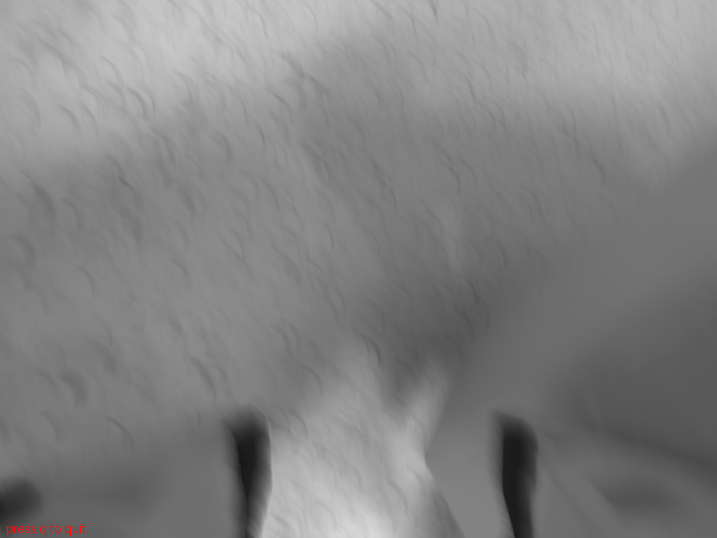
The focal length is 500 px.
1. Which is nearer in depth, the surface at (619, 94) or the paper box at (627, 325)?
the paper box at (627, 325)
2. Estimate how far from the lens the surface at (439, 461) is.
5.1 inches
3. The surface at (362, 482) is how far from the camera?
5.4 inches
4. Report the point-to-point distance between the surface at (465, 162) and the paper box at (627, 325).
4.6 inches
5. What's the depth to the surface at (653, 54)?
10.4 inches
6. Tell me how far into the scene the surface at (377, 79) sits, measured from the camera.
6.8 inches
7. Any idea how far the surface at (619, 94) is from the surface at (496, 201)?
4.5 inches
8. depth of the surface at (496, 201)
7.3 inches
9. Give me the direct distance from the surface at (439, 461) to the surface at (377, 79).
4.9 inches
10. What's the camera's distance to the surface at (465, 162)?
7.2 inches
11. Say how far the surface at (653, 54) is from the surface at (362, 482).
10.8 inches
